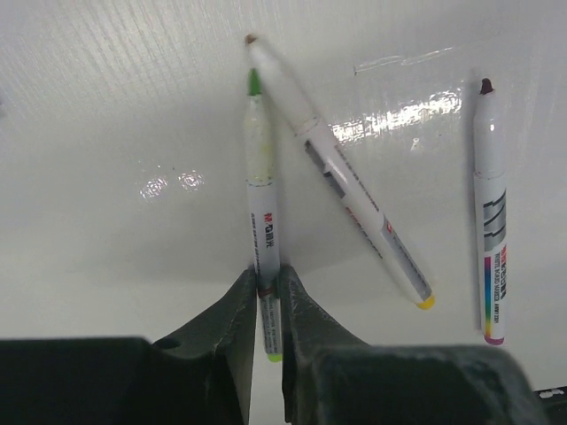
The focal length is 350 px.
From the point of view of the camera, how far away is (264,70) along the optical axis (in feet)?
0.336

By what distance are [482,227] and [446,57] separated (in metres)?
0.065

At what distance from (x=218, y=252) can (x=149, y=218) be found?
30mm

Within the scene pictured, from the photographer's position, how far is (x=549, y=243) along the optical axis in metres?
0.144

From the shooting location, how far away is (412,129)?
0.114 metres

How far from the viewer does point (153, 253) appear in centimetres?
14.1

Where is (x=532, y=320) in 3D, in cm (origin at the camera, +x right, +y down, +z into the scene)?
(12.4, 5.4, 17.3)

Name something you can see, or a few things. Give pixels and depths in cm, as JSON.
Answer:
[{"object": "green-tipped pen", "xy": [263, 199], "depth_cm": 11.9}, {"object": "purple-ended pen", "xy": [489, 208], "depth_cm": 12.4}, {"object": "yellow-ended pen", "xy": [350, 189], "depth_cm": 12.4}]

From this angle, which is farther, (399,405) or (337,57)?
(337,57)

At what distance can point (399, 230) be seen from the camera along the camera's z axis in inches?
5.44

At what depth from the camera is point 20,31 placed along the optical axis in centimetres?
9.5

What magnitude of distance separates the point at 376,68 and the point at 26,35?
101 mm

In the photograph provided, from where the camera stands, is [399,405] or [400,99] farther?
[400,99]

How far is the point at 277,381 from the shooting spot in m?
0.198

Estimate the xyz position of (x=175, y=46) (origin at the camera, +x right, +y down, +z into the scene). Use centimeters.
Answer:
(-3.2, -4.9, 9.8)

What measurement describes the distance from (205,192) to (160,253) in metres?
0.036

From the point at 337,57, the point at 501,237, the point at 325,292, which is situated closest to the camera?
the point at 337,57

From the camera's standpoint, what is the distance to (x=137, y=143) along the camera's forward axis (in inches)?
4.51
